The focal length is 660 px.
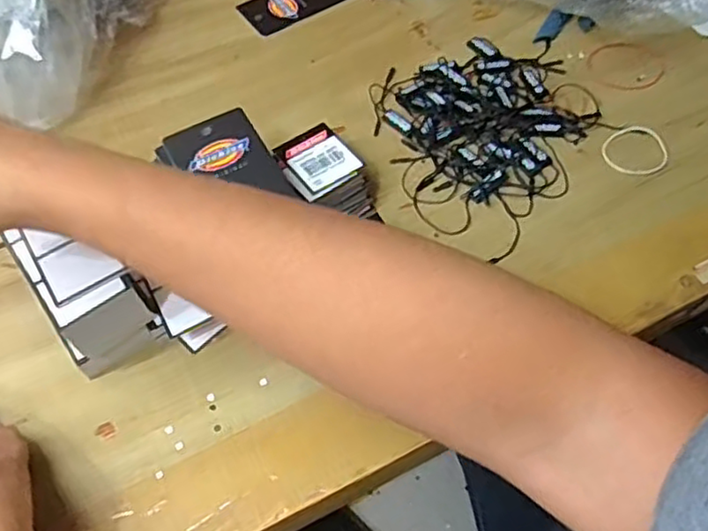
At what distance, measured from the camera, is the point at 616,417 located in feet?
0.64

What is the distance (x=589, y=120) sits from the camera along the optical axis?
421 mm

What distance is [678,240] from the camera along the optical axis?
365 millimetres

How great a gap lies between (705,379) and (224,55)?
0.42 m

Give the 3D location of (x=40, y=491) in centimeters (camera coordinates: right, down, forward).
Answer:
(-14.9, 11.0, 33.3)

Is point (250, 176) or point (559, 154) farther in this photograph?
point (559, 154)

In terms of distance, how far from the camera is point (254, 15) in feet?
1.75

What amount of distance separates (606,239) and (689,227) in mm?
53

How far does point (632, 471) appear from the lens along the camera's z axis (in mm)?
193

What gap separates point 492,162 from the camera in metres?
0.41

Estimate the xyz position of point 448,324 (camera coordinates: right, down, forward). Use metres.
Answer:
(0.032, 0.019, 0.211)

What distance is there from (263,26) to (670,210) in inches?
13.19

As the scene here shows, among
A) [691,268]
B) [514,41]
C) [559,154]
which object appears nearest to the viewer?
[691,268]

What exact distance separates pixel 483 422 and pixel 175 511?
17.1 cm

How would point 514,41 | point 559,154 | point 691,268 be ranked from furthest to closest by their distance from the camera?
point 514,41, point 559,154, point 691,268

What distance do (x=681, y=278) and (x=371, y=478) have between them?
202 millimetres

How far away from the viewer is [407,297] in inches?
8.45

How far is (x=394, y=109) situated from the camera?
45.0cm

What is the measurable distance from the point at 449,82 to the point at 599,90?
104 mm

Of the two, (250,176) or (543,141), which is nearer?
(250,176)

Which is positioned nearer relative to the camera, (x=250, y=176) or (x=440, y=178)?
(x=250, y=176)

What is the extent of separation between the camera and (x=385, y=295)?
217 millimetres

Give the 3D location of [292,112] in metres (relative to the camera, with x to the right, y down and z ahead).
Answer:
(-0.039, -0.106, 0.472)
